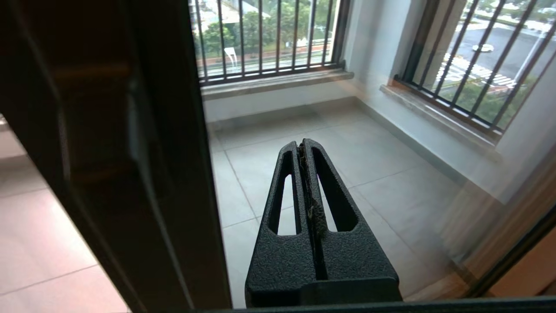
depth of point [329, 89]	2.4 meters
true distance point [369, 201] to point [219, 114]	1.2 meters
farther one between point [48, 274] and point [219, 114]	Point [219, 114]
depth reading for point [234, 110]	2.1 meters
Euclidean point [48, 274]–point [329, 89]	2.1 meters
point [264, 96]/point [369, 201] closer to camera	Point [369, 201]
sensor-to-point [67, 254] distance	1.2 meters
